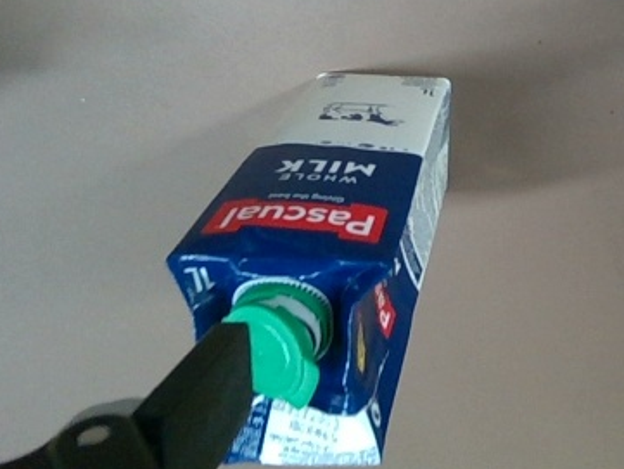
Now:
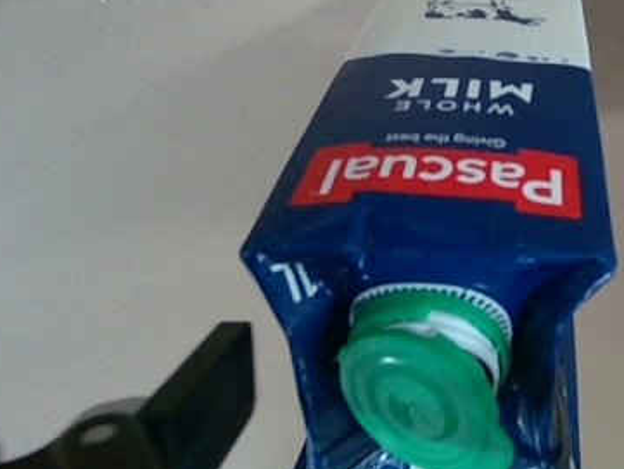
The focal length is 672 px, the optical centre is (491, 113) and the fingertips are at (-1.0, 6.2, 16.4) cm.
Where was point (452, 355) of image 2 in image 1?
[287, 320]
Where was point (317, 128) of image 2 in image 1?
[227, 190]
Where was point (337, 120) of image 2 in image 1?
[241, 184]
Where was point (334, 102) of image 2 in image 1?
[241, 174]
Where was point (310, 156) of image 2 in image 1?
[219, 206]
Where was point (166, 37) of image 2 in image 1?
[131, 129]
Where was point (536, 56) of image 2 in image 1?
[386, 146]
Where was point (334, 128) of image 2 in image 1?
[237, 190]
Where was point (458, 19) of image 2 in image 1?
[341, 120]
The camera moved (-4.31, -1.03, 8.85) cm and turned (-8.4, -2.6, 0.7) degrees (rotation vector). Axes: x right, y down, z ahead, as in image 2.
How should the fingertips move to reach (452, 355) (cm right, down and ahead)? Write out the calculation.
In image 1: (287, 320)
Lens distortion: small
Corrected for the turn = (287, 320) rotated by (8.4, 2.6, -0.7) degrees = (328, 216)
Shift in y = 216 - 355 = -139 px
Pixels from centre = 216 - 113 = 103 px
Depth = (focal length * move down - pixels from centre * move ahead) / shift = (672 * (-1.03) - 103 * 8.85) / (-139) = (-692.16 - 911.55) / (-139) = -1603.71 / (-139) = 11.5 cm
Right of the camera = (x - centre x) * depth / focal length = (452 - 491) * 11.5 / 672 = -0.7 cm
Down from the camera = (y - centre y) * depth / focal length = (355 - 113) * 11.5 / 672 = 4.1 cm
Offset = (right, down, depth) - fingertips = (-0.7, 4.1, 11.5) - (-1.0, 6.2, 16.4) = (0.3, -2.1, -4.9) cm
Between the fingers? no
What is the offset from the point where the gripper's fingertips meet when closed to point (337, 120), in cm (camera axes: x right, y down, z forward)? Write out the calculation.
In image 1: (241, 184)
Lens distortion: small
Corrected for the turn = (241, 184) rotated by (8.4, 2.6, -0.7) degrees = (277, 88)
Shift in x = 277 - 337 = -60 px
Pixels from centre = 277 - 491 = -214 px
Depth = (focal length * move right - pixels from centre * move ahead) / shift = (672 * (-4.31) - (-214) * 8.85) / (-60) = (-2896.32 - (-1893.9)) / (-60) = -1002.42 / (-60) = 16.7 cm
Right of the camera = (x - centre x) * depth / focal length = (337 - 491) * 16.7 / 672 = -3.8 cm
Down from the camera = (y - centre y) * depth / focal length = (120 - 113) * 16.7 / 672 = 0.2 cm
Offset = (right, down, depth) - fingertips = (-3.8, 0.2, 16.7) - (-1.0, 6.2, 16.4) = (-2.8, -6.0, 0.3) cm
Between the fingers? no
